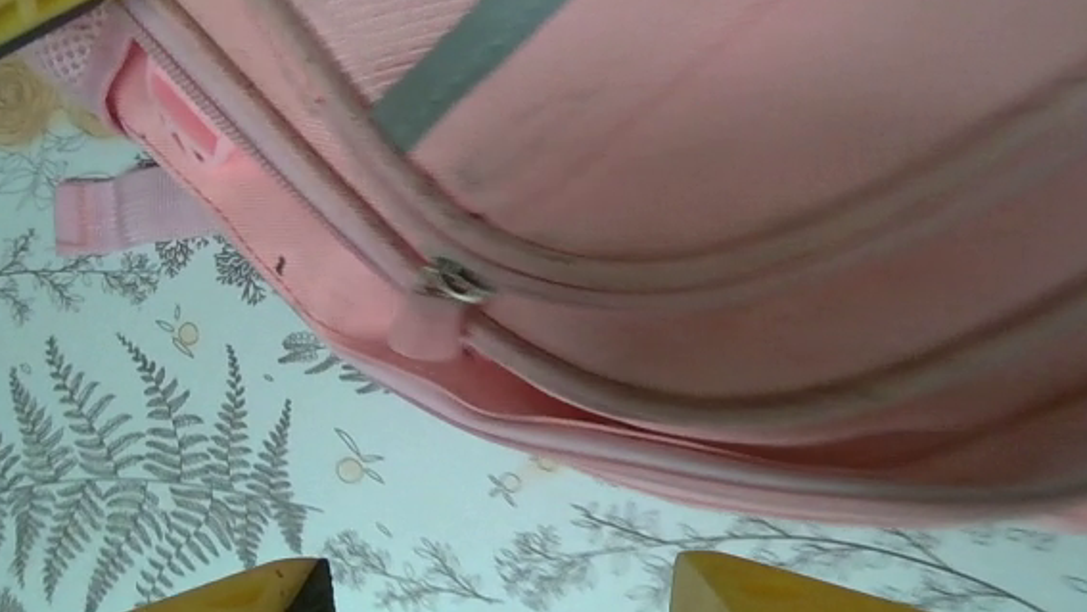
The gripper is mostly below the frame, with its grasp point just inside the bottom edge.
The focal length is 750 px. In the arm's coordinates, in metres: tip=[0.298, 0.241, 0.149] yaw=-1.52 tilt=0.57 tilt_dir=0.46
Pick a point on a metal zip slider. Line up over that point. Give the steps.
Metal zip slider: pixel (447, 282)
Where the gripper would land: (605, 461)
Gap right in the picture ≈ -0.015 m
Gap up in the picture ≈ 0.042 m
Picture right, in the arm's axes = (cos(yaw), sin(yaw)) = (cos(-1.52), sin(-1.52)) = (0.051, -0.999)
Picture up, in the arm's axes = (-sin(yaw), cos(yaw)) = (0.999, 0.051)
Move = gap right × picture right + gap up × picture up = -0.015 × (0.051, -0.999) + 0.042 × (0.999, 0.051) = (0.041, 0.017) m
New position = tip + move = (0.298, 0.241) + (0.041, 0.017) = (0.339, 0.258) m
Length of the move = √(0.041² + 0.017²) = 0.044 m
Lined up to begin with (within 0.02 m)? 0.044 ≥ 0.02, so no
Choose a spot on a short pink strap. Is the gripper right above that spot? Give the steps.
Short pink strap: pixel (110, 211)
Where the gripper would land: (605, 461)
Gap right in the picture ≈ -0.169 m
Gap up in the picture ≈ 0.084 m
Picture right, in the arm's axes = (cos(yaw), sin(yaw)) = (cos(-1.52), sin(-1.52)) = (0.051, -0.999)
Picture up, in the arm's axes = (-sin(yaw), cos(yaw)) = (0.999, 0.051)
Move = gap right × picture right + gap up × picture up = -0.169 × (0.051, -0.999) + 0.084 × (0.999, 0.051) = (0.075, 0.173) m
New position = tip + move = (0.298, 0.241) + (0.075, 0.173) = (0.373, 0.414) m
Length of the move = √(0.075² + 0.173²) = 0.189 m
Lined up (within 0.02 m)? 0.189 ≥ 0.02, so no
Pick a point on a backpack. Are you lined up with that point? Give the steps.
Backpack: pixel (792, 75)
Where the gripper would land: (605, 461)
Gap right in the picture ≈ 0.039 m
Gap up in the picture ≈ 0.065 m
Picture right, in the arm's axes = (cos(yaw), sin(yaw)) = (cos(-1.52), sin(-1.52)) = (0.051, -0.999)
Picture up, in the arm's axes = (-sin(yaw), cos(yaw)) = (0.999, 0.051)
Move = gap right × picture right + gap up × picture up = 0.039 × (0.051, -0.999) + 0.065 × (0.999, 0.051) = (0.067, -0.036) m
New position = tip + move = (0.298, 0.241) + (0.067, -0.036) = (0.365, 0.205) m
Length of the move = √(0.067² + (-0.036)²) = 0.076 m
Lined up (within 0.02 m)? 0.076 ≥ 0.02, so no
